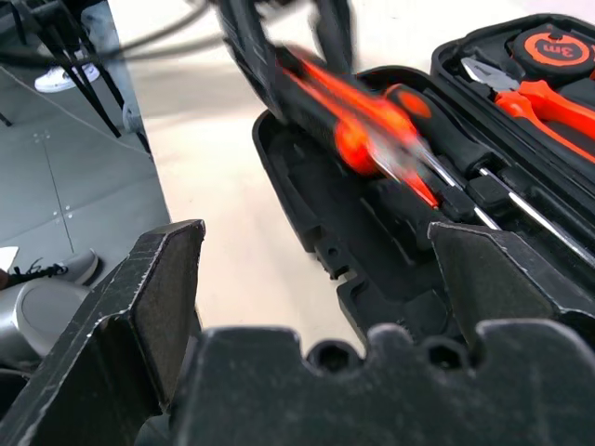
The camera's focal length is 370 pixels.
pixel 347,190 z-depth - 24cm
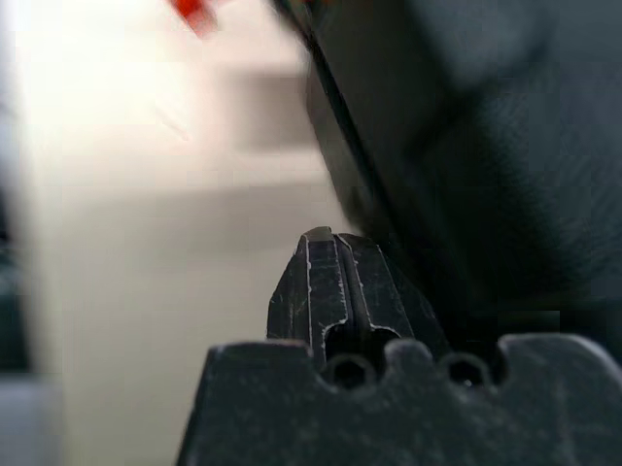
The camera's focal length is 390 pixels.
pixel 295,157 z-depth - 11cm
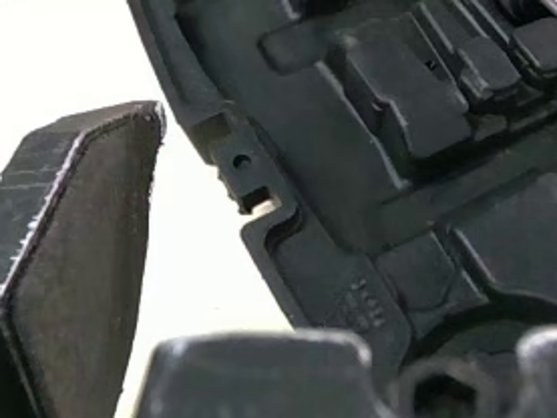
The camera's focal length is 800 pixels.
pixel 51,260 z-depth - 7cm
